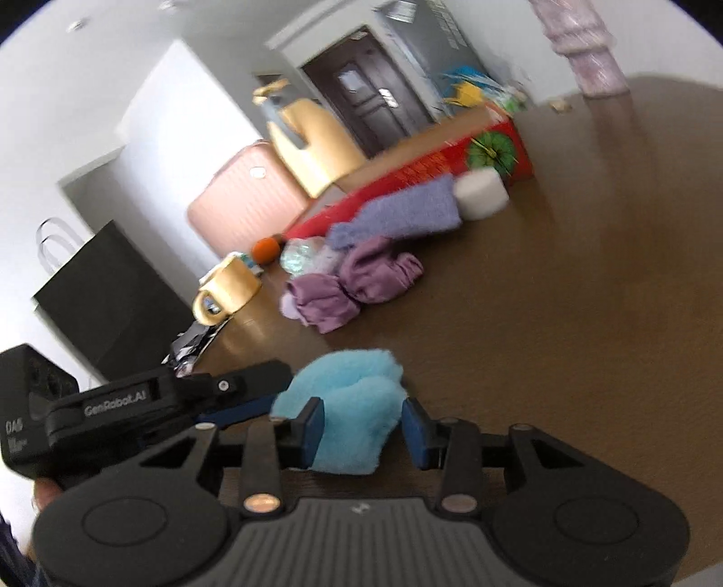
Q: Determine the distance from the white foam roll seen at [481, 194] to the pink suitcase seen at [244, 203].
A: About 58.5 cm apart.
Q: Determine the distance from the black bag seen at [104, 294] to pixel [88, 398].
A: About 56.9 cm apart.
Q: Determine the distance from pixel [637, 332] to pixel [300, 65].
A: About 528.8 cm apart.
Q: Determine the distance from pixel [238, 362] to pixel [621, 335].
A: About 39.3 cm apart.
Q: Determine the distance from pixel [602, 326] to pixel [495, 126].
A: About 25.0 cm apart.
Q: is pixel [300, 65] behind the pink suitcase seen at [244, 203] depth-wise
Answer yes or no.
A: yes
